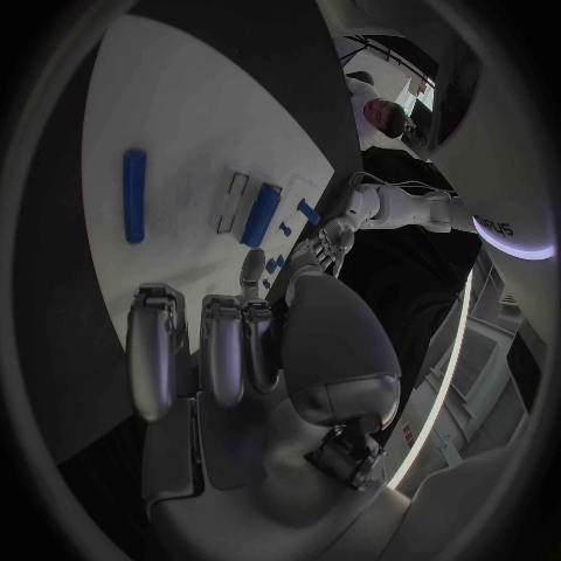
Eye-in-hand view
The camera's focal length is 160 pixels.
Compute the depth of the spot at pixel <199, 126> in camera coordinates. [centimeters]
8.4 cm.
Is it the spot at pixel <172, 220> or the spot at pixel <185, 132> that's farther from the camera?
The spot at pixel <172, 220>.
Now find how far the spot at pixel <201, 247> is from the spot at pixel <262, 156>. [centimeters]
10.2 cm.
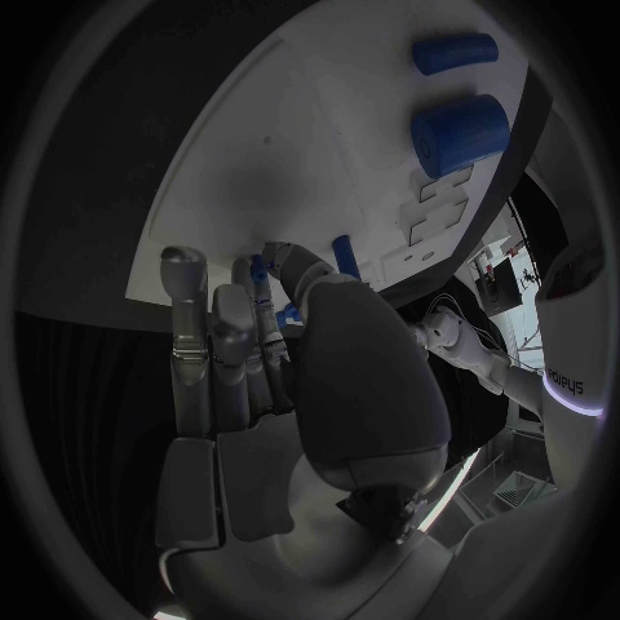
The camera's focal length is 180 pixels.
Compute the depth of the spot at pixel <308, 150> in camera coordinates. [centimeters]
7.0 cm.
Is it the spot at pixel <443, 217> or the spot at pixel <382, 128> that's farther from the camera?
The spot at pixel <443, 217>.
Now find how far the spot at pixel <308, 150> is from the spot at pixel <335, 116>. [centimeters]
2.2 cm.
